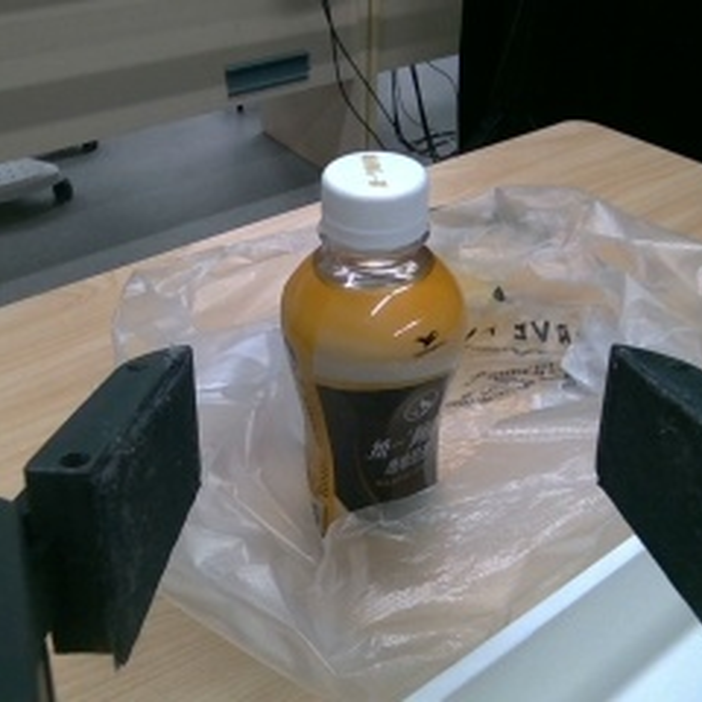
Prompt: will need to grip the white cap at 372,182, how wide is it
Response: 2.7 cm.

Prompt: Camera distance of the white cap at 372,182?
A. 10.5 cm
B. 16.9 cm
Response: B. 16.9 cm

